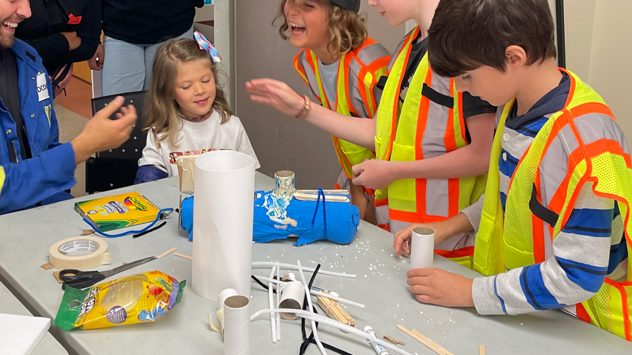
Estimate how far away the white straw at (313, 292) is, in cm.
123.5
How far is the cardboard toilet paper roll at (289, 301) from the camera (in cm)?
119.3
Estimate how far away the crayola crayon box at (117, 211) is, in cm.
160.8
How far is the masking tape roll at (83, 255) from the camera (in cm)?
135.6
